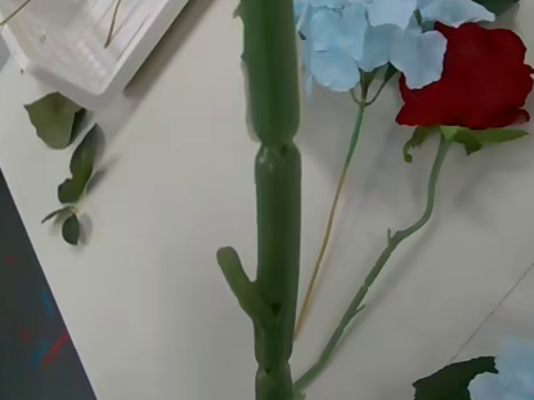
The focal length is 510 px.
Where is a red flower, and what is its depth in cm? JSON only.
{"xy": [470, 76], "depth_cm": 29.2}
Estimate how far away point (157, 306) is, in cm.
46.9
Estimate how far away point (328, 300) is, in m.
0.368
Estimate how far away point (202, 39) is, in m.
0.566
